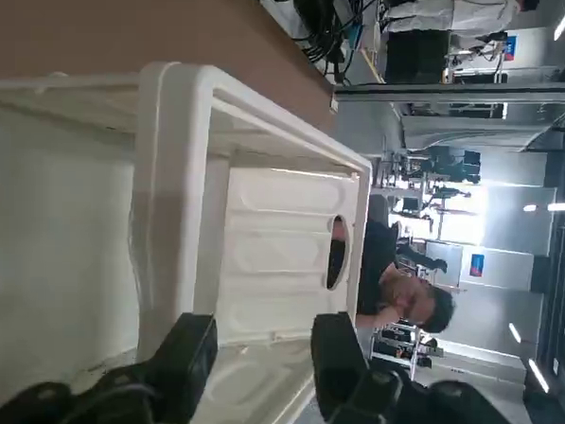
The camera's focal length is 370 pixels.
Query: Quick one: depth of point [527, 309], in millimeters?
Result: Somewhere near 5968 mm.
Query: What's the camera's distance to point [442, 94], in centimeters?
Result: Depth: 95.9 cm.
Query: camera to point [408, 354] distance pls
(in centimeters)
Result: About 676.7 cm.
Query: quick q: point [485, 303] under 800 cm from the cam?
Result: Yes.
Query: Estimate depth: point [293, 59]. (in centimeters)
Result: It's 80.0 cm away.
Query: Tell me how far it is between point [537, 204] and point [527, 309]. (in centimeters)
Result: roughly 174.2 cm
